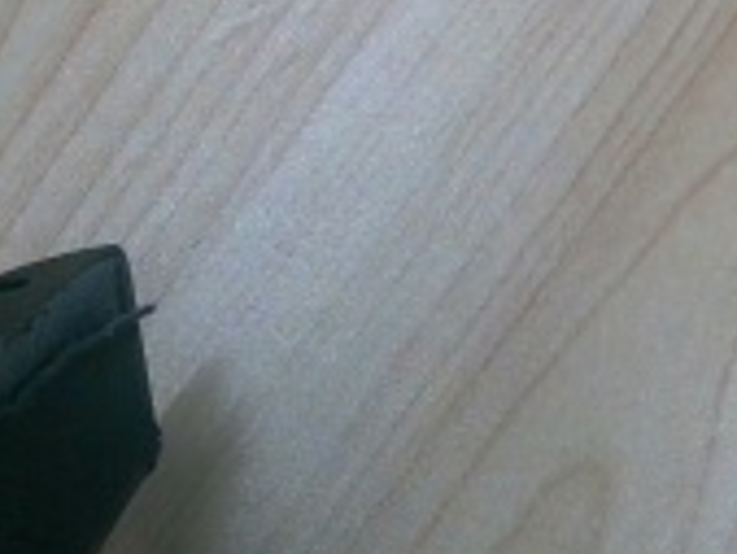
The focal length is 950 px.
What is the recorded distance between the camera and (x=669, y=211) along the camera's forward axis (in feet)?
0.338

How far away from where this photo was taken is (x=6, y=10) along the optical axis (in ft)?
0.421

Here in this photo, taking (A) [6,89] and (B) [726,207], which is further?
(A) [6,89]

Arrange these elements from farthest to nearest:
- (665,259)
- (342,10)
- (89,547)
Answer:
1. (342,10)
2. (665,259)
3. (89,547)

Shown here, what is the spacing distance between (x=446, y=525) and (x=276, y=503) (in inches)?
0.68

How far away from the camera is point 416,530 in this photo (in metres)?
0.094

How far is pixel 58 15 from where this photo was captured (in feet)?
0.416

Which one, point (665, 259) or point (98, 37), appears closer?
point (665, 259)

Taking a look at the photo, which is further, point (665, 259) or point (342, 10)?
point (342, 10)

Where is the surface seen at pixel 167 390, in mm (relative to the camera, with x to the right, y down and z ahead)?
(-20, 12, 104)

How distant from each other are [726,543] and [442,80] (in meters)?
0.062

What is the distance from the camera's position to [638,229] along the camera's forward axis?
0.103 m

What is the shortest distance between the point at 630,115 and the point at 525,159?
0.014 m

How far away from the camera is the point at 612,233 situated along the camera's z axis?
4.05 inches

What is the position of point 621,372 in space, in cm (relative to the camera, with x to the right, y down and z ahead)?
(2.7, 1.0, 9.6)

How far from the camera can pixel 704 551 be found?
88mm

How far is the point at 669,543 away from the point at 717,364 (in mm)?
19

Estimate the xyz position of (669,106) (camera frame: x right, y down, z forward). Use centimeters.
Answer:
(3.6, -2.0, 10.9)

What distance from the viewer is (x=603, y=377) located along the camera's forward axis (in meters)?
0.097

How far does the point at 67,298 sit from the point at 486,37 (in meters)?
0.061

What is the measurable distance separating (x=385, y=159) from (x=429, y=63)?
1.4 centimetres

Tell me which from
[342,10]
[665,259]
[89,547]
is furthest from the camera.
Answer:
[342,10]

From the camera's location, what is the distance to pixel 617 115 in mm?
109
